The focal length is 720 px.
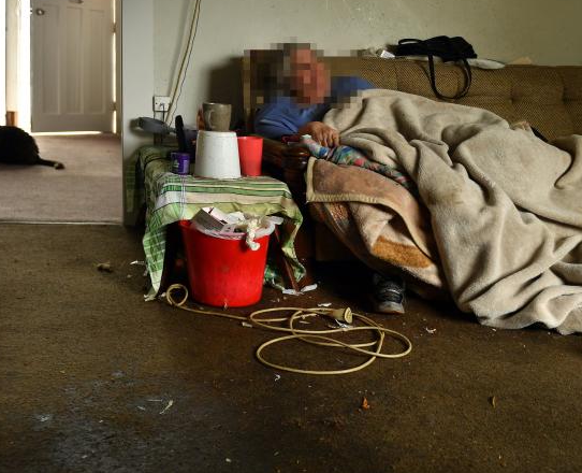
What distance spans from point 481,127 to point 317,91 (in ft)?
2.22

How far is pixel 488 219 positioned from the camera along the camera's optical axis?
2.07 meters

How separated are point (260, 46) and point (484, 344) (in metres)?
1.88

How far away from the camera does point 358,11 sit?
336 cm

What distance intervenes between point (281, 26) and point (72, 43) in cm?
404

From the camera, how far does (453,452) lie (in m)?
1.32

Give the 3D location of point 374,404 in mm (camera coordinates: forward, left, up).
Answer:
(1521, -175, -354)

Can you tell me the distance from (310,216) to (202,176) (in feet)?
1.25

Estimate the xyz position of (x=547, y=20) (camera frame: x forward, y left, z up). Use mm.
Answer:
(3698, -1331, 1119)

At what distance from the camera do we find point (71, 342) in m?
1.84

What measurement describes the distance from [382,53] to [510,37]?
804mm

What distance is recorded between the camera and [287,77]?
2.85 m

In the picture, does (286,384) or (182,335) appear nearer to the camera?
(286,384)

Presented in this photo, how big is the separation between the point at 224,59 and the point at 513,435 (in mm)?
2312

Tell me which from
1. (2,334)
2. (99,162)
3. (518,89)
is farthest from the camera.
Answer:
(99,162)

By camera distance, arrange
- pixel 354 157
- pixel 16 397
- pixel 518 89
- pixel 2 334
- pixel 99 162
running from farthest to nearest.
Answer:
1. pixel 99 162
2. pixel 518 89
3. pixel 354 157
4. pixel 2 334
5. pixel 16 397

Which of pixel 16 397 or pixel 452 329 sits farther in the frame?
pixel 452 329

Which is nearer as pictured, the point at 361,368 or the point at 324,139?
the point at 361,368

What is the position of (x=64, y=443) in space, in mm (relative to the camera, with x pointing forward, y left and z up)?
(1320, 408, -373)

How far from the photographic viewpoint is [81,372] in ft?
5.42

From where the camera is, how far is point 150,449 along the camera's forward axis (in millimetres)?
1305

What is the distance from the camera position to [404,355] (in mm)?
1810

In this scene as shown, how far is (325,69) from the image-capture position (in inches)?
115
